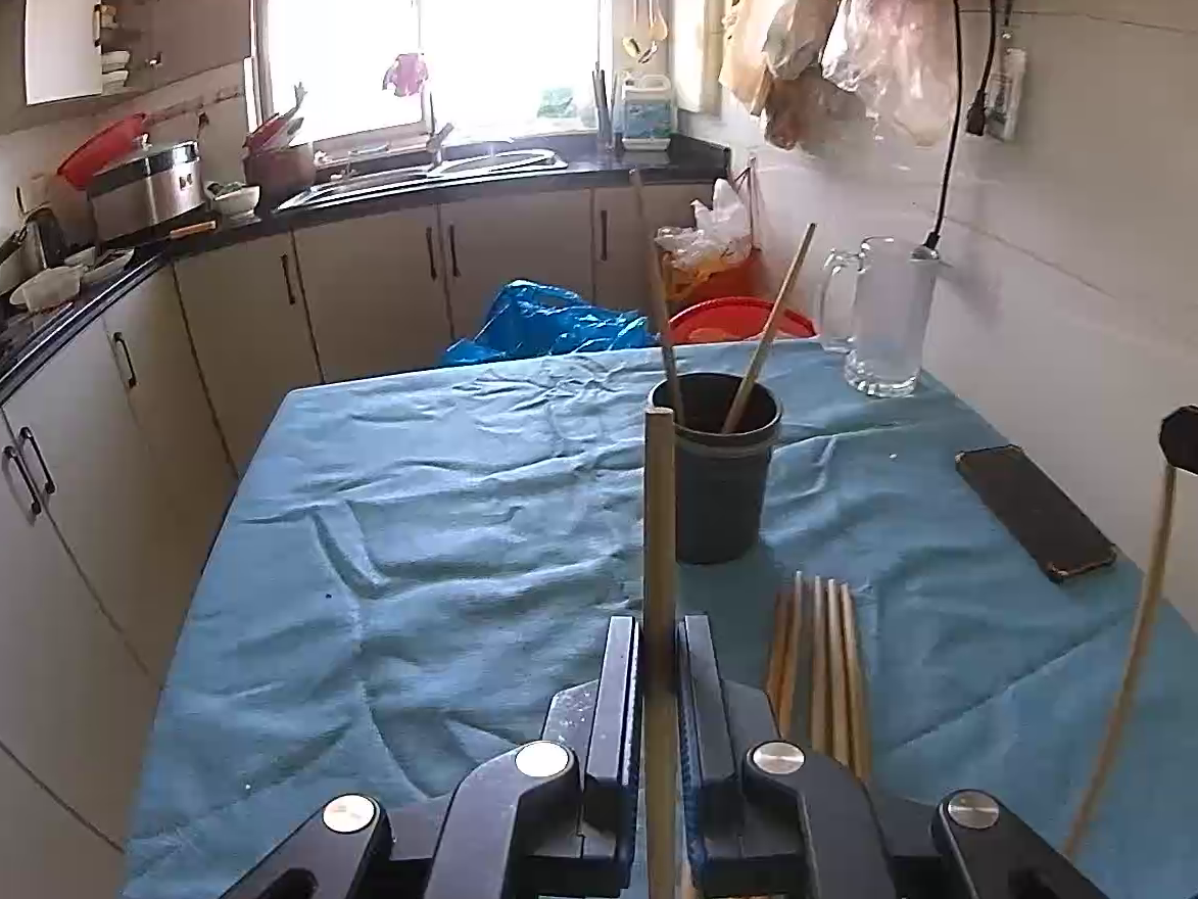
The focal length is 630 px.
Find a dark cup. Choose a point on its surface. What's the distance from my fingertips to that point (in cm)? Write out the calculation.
Where the fingertips would meet: pixel (658, 636), depth ≈ 13.1 cm
Dark cup: pixel (718, 471), depth ≈ 36.4 cm
Forward = object depth − fingertip depth = 36.4 − 13.1 = 23.3 cm
Right of the fingertips ≈ 3.4 cm
Down from the fingertips ≈ -3.5 cm
Distance = √(forward² + right² + down²) = √(23.3² + 3.4² + (-3.5)²) = 23.8 cm
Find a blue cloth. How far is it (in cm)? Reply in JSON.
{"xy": [429, 550], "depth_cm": 40.7}
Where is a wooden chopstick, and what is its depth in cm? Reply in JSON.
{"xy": [747, 384], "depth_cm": 39.9}
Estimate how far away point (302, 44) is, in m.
1.412
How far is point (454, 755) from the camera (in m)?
0.281
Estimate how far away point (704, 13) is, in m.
1.269
